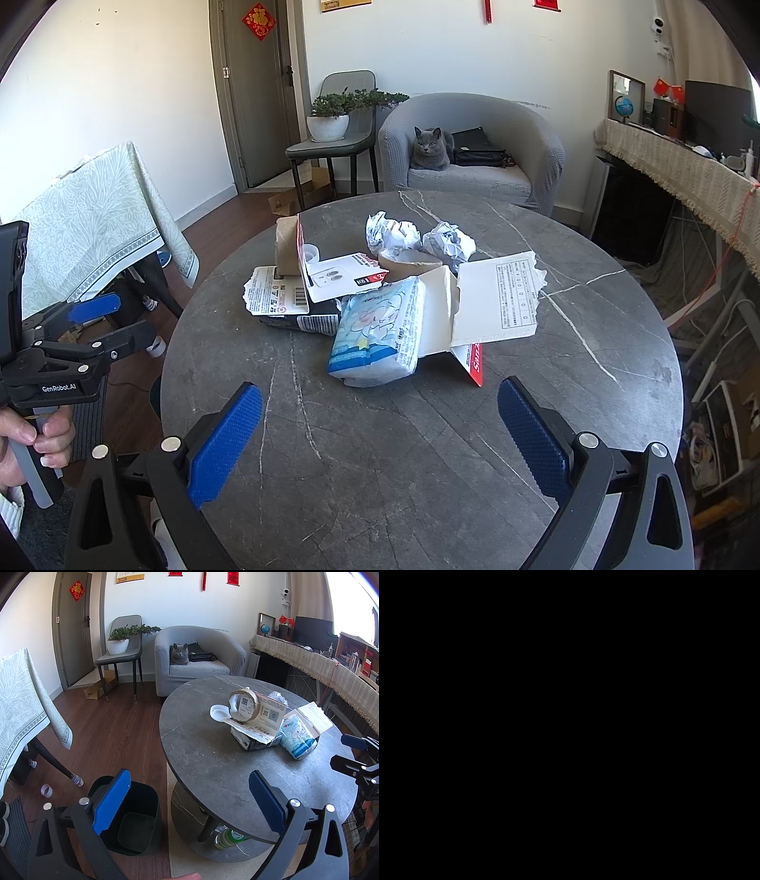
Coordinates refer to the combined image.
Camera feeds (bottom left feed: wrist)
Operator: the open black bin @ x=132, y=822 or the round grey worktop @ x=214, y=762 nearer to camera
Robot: The round grey worktop
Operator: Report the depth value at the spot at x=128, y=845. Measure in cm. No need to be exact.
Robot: 42 centimeters
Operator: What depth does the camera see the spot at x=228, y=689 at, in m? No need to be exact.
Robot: 0.36 meters
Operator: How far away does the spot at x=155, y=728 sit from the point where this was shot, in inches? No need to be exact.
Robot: 41 inches
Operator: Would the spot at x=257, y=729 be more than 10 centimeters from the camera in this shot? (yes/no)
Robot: Yes
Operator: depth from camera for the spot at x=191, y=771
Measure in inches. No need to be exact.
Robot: 7 inches
